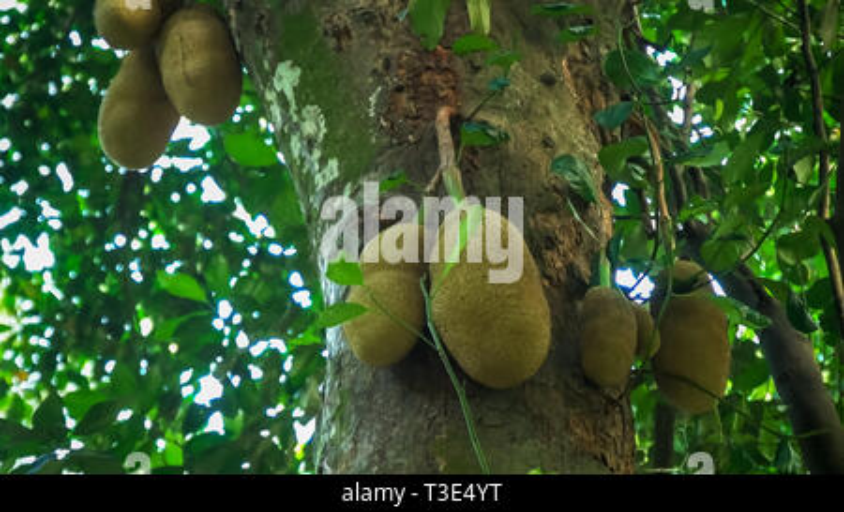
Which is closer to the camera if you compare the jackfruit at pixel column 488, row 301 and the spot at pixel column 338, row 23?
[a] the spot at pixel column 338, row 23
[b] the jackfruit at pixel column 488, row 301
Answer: [b]
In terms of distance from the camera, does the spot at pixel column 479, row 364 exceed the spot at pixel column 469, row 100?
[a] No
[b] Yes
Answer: [a]
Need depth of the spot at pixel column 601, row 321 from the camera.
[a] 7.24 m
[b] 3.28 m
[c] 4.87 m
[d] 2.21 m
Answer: [b]
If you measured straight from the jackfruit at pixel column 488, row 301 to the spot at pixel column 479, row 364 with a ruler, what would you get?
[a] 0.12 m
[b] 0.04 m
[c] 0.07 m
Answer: [a]
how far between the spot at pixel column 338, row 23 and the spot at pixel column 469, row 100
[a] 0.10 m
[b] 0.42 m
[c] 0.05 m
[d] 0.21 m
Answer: [b]
